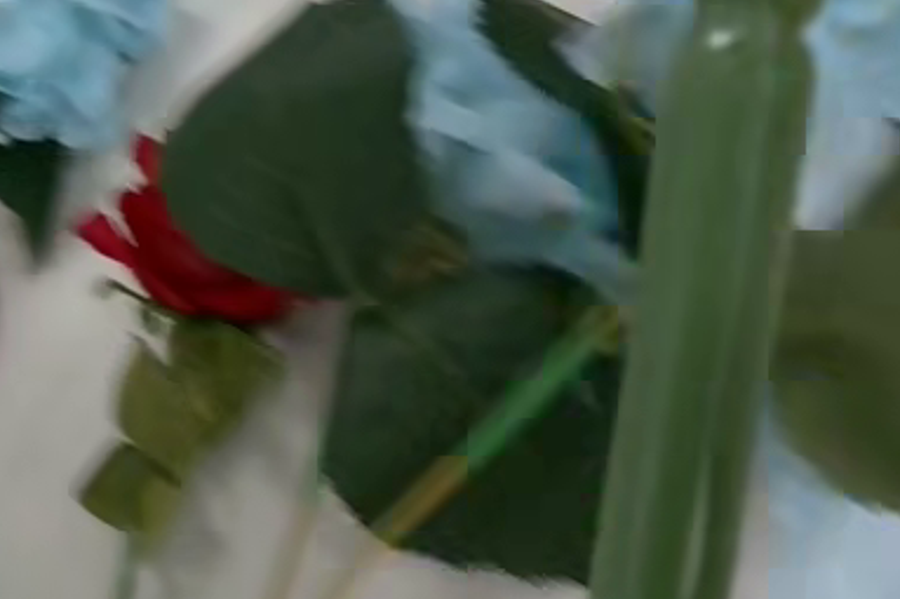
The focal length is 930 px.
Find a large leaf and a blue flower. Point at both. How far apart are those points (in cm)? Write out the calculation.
Large leaf: at (313, 158), depth ≈ 24.9 cm
Blue flower: at (518, 175), depth ≈ 22.7 cm
Offset across the image ≈ 5.3 cm
Depth offset = 24.9 - 22.7 = 2.2 cm
Total distance = √(offset across the image² + depth offset²) = √(5.3² + 2.2²) = 5.7 cm
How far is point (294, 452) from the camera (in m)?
0.317
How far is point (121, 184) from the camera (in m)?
0.406
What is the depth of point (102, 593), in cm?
33.7
